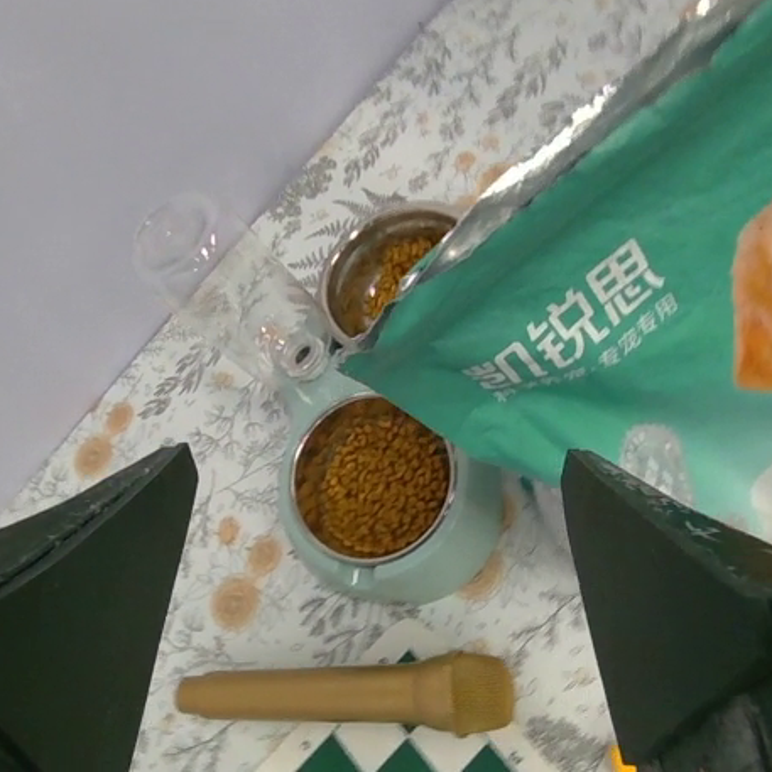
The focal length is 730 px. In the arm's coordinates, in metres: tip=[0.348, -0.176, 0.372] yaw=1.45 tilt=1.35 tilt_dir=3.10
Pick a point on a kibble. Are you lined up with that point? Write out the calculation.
Kibble: pixel (372, 477)
Going straight down, the gripper lands at: (580, 646)
Error right in the picture ≈ -0.124 m
Error up in the picture ≈ 0.112 m
Picture right, in the arm's axes = (cos(yaw), sin(yaw)) = (cos(1.45), sin(1.45)) = (0.121, 0.993)
Picture up, in the arm's axes = (-sin(yaw), cos(yaw)) = (-0.993, 0.121)
Move = error right × picture right + error up × picture up = -0.124 × (0.121, 0.993) + 0.112 × (-0.993, 0.121) = (-0.126, -0.110) m
Goal = tip + move = (0.348, -0.176) + (-0.126, -0.110) = (0.222, -0.286) m
Distance to move = √((-0.126)² + (-0.110)²) = 0.167 m
Lined up (within 0.02 m)? 0.167 ≥ 0.02, so no
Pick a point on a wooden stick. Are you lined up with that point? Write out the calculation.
Wooden stick: pixel (350, 693)
Going straight down, the gripper lands at: (580, 646)
Error right in the picture ≈ -0.141 m
Error up in the picture ≈ -0.026 m
Picture right, in the arm's axes = (cos(yaw), sin(yaw)) = (cos(1.45), sin(1.45)) = (0.121, 0.993)
Picture up, in the arm's axes = (-sin(yaw), cos(yaw)) = (-0.993, 0.121)
Move = error right × picture right + error up × picture up = -0.141 × (0.121, 0.993) + (-0.026) × (-0.993, 0.121) = (0.009, -0.143) m
Goal = tip + move = (0.348, -0.176) + (0.009, -0.143) = (0.357, -0.319) m
Distance to move = √(0.009² + (-0.143)²) = 0.143 m
Lined up (within 0.02 m)? 0.143 ≥ 0.02, so no
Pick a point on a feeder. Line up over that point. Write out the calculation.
Feeder: pixel (478, 544)
Going straight down, the gripper lands at: (580, 646)
Error right in the picture ≈ -0.055 m
Error up in the picture ≈ 0.063 m
Picture right, in the arm's axes = (cos(yaw), sin(yaw)) = (cos(1.45), sin(1.45)) = (0.121, 0.993)
Picture up, in the arm's axes = (-sin(yaw), cos(yaw)) = (-0.993, 0.121)
Move = error right × picture right + error up × picture up = -0.055 × (0.121, 0.993) + 0.063 × (-0.993, 0.121) = (-0.069, -0.047) m
Goal = tip + move = (0.348, -0.176) + (-0.069, -0.047) = (0.279, -0.223) m
Distance to move = √((-0.069)² + (-0.047)²) = 0.083 m
Lined up before moving (within 0.02 m)? 0.083 ≥ 0.02, so no
